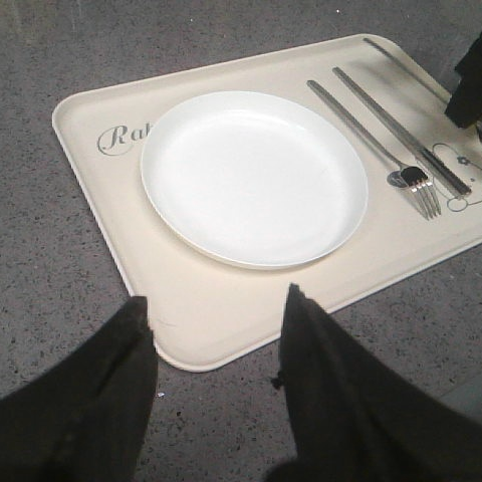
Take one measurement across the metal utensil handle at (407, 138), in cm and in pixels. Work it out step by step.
True size ≈ 18.4 cm
Opposite edges: (334, 67), (465, 195)
Size in pixels = √((465 − 334)² + (195 − 67)²) = 183 px
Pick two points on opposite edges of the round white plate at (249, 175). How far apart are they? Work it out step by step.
True size ≈ 18.1 cm
Opposite edges: (151, 128), (354, 230)
Size in pixels = √((354 − 151)² + (230 − 128)²) = 227 px
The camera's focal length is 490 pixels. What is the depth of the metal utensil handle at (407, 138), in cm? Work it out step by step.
Distance from the camera = focal length × true size ÷ size in pixels = 490 × 18.4 ÷ 183 = 49.3 cm
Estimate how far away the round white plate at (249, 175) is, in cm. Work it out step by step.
Distance from the camera = focal length × true size ÷ size in pixels = 490 × 18.1 ÷ 227 = 39.1 cm
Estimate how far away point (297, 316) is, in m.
0.12
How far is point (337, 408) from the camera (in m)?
0.08
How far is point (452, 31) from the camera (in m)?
0.58
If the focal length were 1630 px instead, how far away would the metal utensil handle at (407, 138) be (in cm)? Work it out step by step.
Distance from the camera = focal length × true size ÷ size in pixels = 1630 × 18.4 ÷ 183 = 163.9 cm
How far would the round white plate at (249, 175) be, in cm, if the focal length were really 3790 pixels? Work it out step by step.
Distance from the camera = focal length × true size ÷ size in pixels = 3790 × 18.1 ÷ 227 = 302.2 cm
